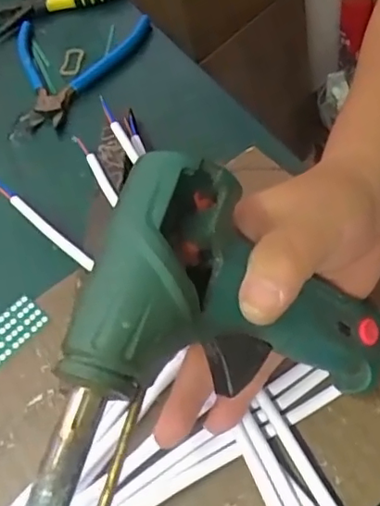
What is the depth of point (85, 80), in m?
0.469
